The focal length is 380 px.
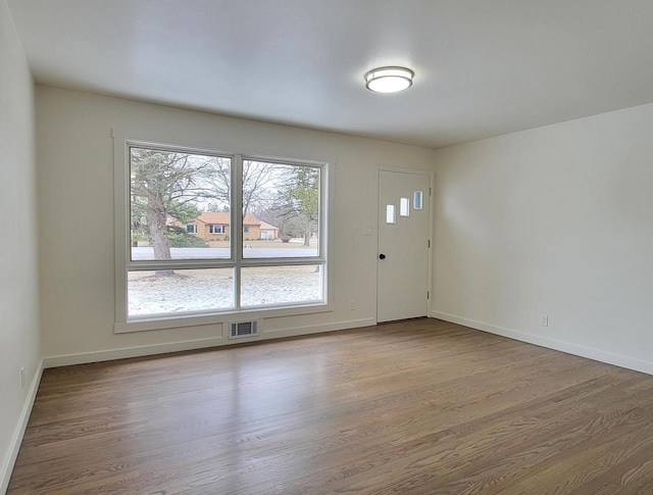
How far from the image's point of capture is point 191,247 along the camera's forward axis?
4039mm

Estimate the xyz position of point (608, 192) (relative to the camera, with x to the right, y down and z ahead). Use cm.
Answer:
(281, -55, 374)

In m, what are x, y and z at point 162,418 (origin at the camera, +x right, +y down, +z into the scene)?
(-1.11, 1.16, 2.54)

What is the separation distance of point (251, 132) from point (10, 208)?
8.33 feet

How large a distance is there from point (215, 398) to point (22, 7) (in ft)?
9.03

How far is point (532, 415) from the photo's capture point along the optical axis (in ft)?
8.66

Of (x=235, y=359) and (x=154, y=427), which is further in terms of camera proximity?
(x=235, y=359)

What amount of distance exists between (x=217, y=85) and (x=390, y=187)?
9.23 ft

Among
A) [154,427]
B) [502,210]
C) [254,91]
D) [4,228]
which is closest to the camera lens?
[4,228]

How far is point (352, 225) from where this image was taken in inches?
197

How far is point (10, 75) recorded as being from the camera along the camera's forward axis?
220 centimetres

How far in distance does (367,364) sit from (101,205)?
2960 mm

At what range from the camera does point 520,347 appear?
425 cm

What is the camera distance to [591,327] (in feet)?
12.8

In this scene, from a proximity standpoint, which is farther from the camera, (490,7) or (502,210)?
(502,210)

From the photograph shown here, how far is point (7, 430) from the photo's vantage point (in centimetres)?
192

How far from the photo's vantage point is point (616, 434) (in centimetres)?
240

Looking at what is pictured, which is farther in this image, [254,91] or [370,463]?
[254,91]

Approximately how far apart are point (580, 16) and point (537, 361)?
303 cm

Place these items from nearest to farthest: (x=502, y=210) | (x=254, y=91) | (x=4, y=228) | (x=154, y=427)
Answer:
(x=4, y=228) → (x=154, y=427) → (x=254, y=91) → (x=502, y=210)

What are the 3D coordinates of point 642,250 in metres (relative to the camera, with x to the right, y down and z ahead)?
(2.96, 0.03, 3.52)

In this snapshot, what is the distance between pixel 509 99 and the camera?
136 inches

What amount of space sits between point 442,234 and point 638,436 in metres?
3.51
